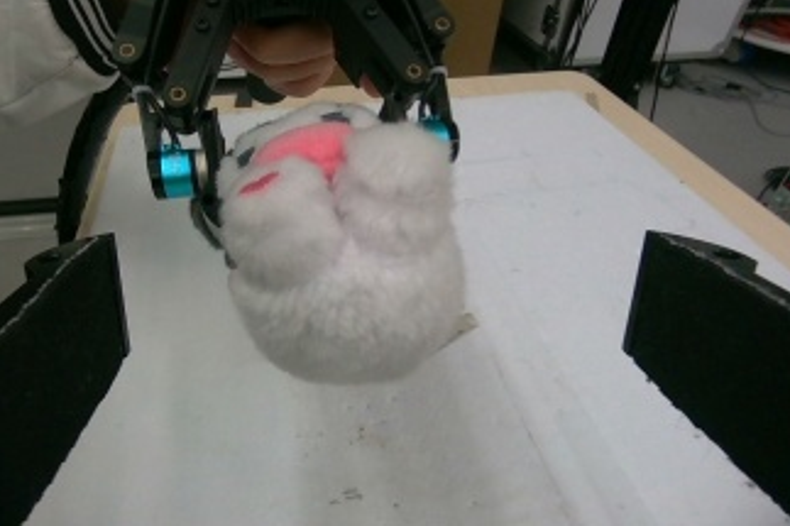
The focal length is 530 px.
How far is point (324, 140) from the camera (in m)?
0.111
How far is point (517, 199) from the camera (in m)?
0.448
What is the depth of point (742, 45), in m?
2.261
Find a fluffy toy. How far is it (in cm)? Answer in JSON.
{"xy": [333, 177], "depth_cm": 10.5}
